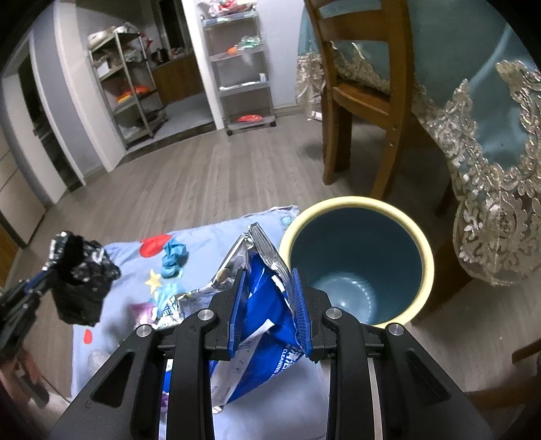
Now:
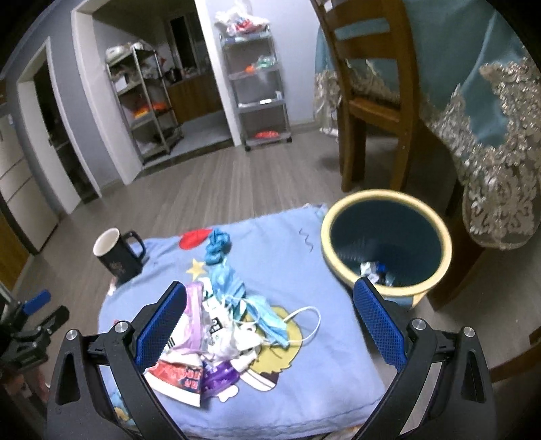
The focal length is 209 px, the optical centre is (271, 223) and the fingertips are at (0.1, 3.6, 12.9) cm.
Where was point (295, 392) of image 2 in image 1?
[240, 418]
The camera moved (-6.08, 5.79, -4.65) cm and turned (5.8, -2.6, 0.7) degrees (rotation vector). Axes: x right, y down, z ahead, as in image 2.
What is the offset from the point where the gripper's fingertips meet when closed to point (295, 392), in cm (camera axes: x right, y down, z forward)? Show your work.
In image 1: (240, 418)
Lens distortion: too large to triangulate
Depth ≈ 20.4 cm
Right of the camera ≈ 3.1 cm
Down from the camera ≈ 22.0 cm
Offset = (right, down, depth) − fingertips = (3.1, 22.0, 20.4) − (0.1, 3.6, 12.9) = (3.0, 18.4, 7.5) cm
Between the fingers? no
